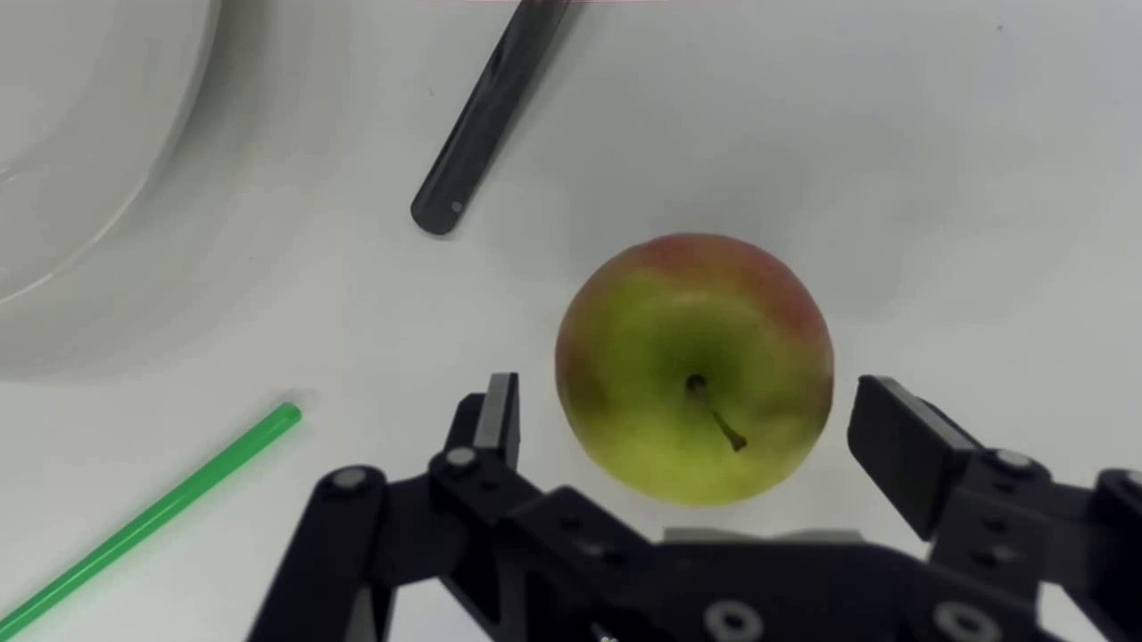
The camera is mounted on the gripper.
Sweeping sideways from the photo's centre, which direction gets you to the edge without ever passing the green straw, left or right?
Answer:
right
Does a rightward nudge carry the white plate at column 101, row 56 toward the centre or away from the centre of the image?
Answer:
toward the centre
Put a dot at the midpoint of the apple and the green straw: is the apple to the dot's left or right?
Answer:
right
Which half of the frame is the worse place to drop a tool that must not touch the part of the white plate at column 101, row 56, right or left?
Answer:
left
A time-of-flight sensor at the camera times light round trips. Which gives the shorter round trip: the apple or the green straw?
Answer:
the apple
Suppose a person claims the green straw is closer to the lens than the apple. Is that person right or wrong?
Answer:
wrong
